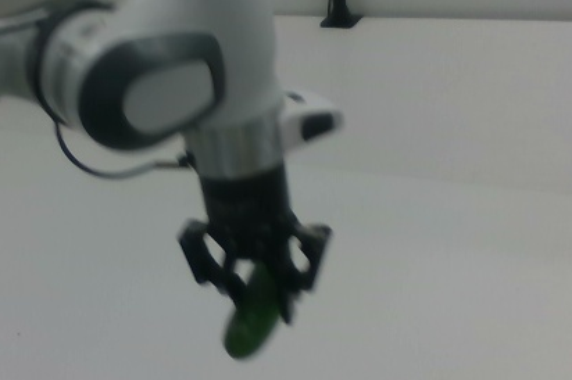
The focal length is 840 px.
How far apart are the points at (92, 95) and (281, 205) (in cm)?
20.8
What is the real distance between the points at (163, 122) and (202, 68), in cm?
4.7
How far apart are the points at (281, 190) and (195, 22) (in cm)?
17.3
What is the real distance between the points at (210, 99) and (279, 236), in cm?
17.0
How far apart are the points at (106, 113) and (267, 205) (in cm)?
18.1
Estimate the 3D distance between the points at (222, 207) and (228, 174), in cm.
4.0
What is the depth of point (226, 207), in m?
0.69
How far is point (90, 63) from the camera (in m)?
0.57
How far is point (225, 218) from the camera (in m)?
0.70
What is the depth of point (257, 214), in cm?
69.1
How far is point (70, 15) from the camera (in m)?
0.64
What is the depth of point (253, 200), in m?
0.68
